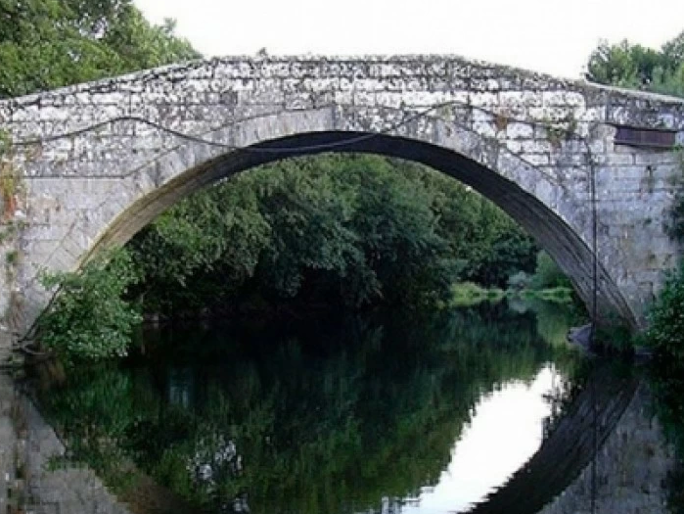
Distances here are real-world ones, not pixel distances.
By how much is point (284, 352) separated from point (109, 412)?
732 cm

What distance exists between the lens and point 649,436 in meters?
8.76

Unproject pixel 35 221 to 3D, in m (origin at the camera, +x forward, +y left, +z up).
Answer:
(13.56, 3.92, 0.45)

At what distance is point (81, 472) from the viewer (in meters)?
7.60

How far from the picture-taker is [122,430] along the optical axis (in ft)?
30.8

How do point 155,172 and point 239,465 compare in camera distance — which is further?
point 155,172

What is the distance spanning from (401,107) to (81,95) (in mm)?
4084

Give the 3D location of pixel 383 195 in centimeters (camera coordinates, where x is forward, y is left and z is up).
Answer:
(3242, -127, 190)

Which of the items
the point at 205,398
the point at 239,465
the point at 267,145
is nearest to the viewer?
the point at 239,465

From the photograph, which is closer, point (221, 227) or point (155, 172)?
point (155, 172)

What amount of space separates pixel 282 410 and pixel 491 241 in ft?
128

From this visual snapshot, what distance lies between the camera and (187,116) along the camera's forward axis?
13.5m

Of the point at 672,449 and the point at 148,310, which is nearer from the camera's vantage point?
the point at 672,449

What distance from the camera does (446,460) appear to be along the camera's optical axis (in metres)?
8.06

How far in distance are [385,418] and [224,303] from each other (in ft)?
60.9

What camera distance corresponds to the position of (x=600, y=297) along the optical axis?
14346 millimetres

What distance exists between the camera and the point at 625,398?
10.8 m

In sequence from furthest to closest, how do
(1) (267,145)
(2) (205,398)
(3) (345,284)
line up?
(3) (345,284)
(1) (267,145)
(2) (205,398)

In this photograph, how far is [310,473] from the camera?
7592 millimetres

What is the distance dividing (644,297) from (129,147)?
22.7 ft

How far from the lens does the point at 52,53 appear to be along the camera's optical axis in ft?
57.6

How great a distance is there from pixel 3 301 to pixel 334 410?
516 centimetres

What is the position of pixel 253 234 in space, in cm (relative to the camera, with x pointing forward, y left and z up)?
(2358, 197, 50)
